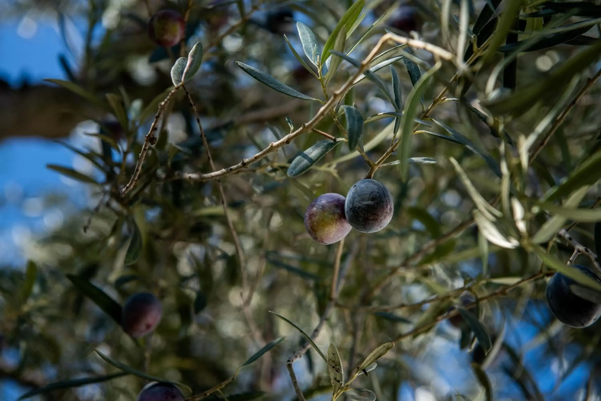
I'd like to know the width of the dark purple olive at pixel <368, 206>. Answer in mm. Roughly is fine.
19 mm.
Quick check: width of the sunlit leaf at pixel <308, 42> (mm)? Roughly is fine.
7 mm.
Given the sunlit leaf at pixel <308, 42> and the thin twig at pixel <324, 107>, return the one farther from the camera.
The sunlit leaf.
